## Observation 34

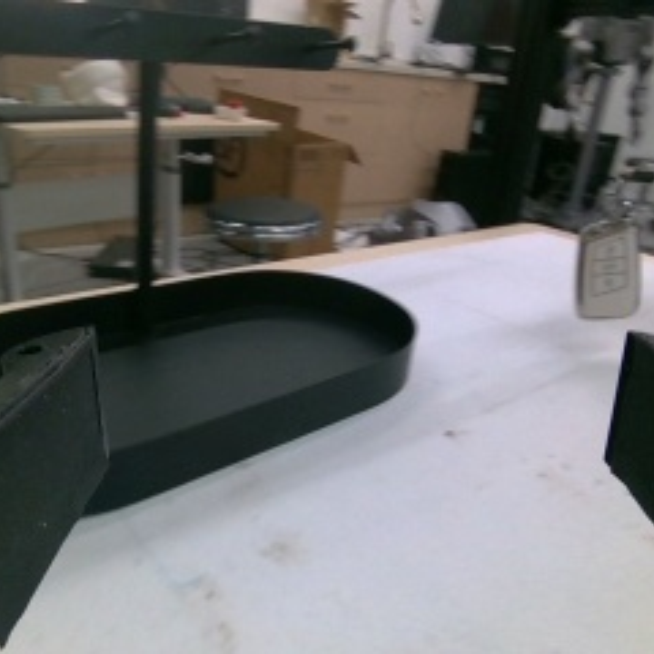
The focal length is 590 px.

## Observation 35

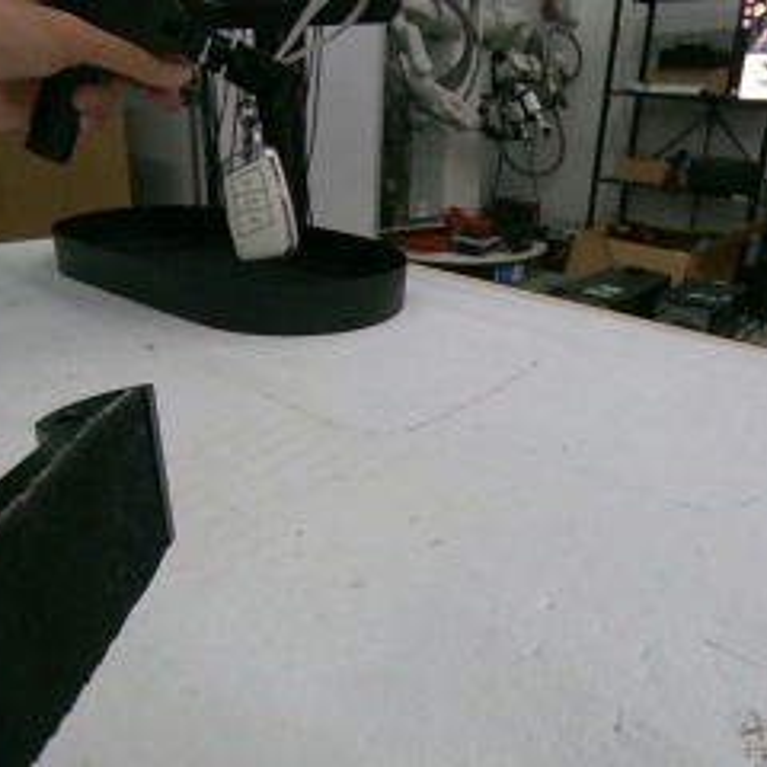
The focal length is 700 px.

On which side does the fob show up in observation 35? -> left
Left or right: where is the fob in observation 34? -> right
